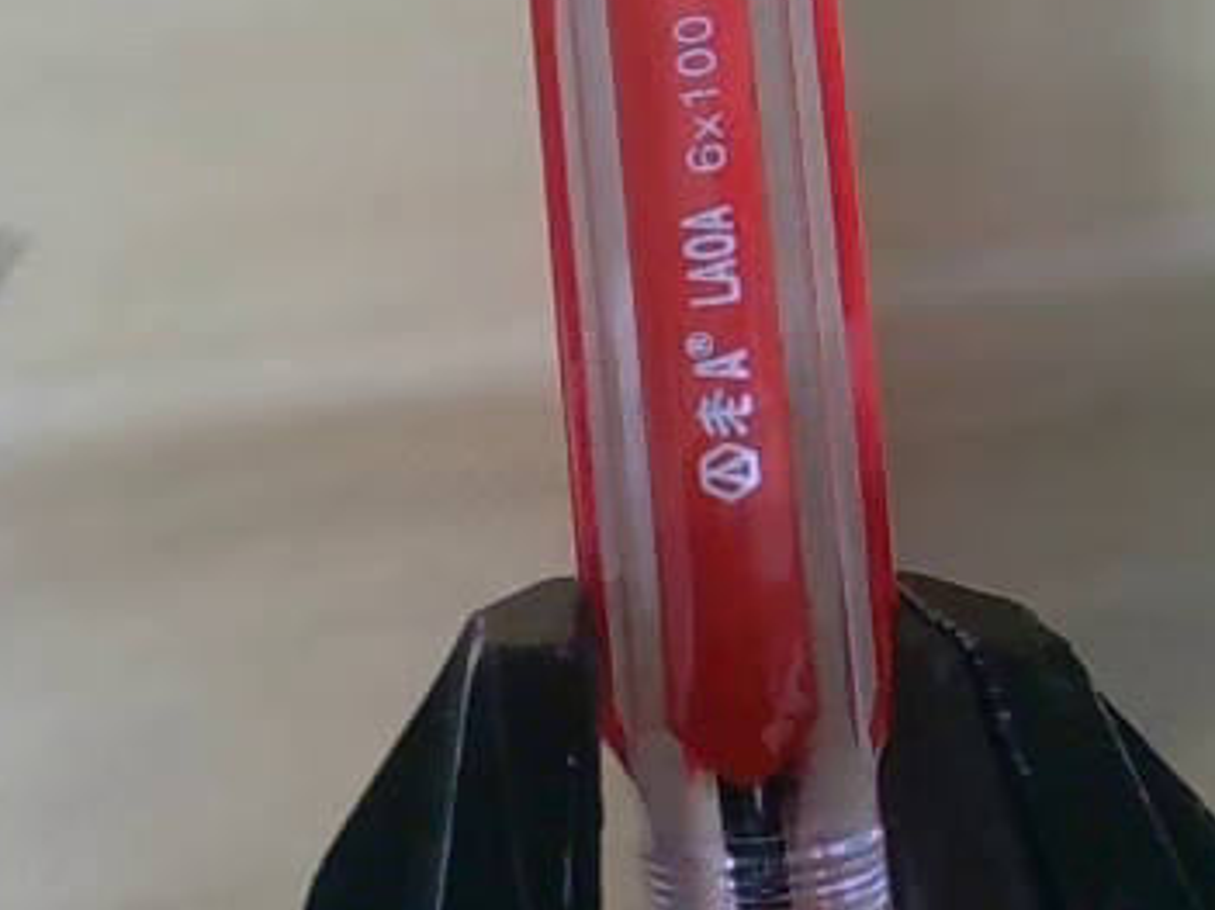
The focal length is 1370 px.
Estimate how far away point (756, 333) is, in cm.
9.3
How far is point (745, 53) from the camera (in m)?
0.094
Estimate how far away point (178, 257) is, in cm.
13.1
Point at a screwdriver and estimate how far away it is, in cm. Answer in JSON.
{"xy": [704, 219], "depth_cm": 9.3}
